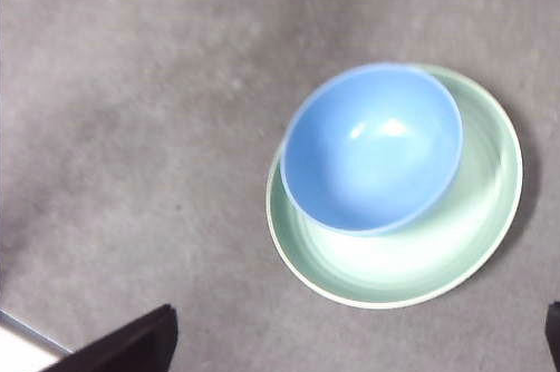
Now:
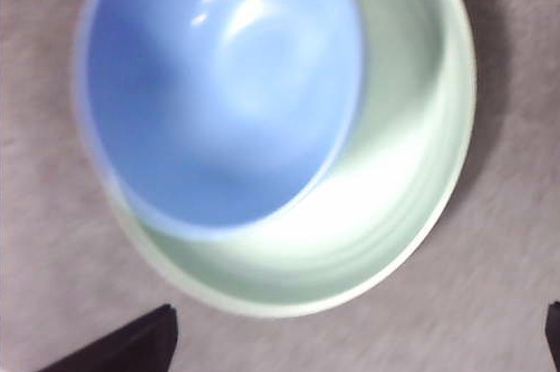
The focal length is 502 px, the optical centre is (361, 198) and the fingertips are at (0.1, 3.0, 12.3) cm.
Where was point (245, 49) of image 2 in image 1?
[378, 153]
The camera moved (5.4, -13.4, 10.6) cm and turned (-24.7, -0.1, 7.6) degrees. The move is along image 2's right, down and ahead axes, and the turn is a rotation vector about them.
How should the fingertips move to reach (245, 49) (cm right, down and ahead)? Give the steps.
In image 1: (378, 153)
Lens distortion: small
Corrected for the turn = (378, 153) rotated by (24.7, 0.1, -7.6) degrees = (358, -91)
Shift in y = -91 - 49 = -140 px
Pixels from centre = -91 - 198 = -289 px
Depth = (focal length * move down - pixels from centre * move ahead) / shift = (502 * (-13.4) - (-289) * 10.6) / (-140) = (-6726.8 - (-3063.4)) / (-140) = -3663.4 / (-140) = 26.2 cm
Right of the camera = (x - centre x) * depth / focal length = (245 - 361) * 26.2 / 502 = -6.1 cm
Down from the camera = (y - centre y) * depth / focal length = (49 - 198) * 26.2 / 502 = -7.8 cm
From the fingertips = (right, down, depth) - fingertips = (-6.1, -7.8, 26.2) - (0.1, 3.0, 12.3) = (-6.2, -10.8, 13.9) cm
Between the fingers? no
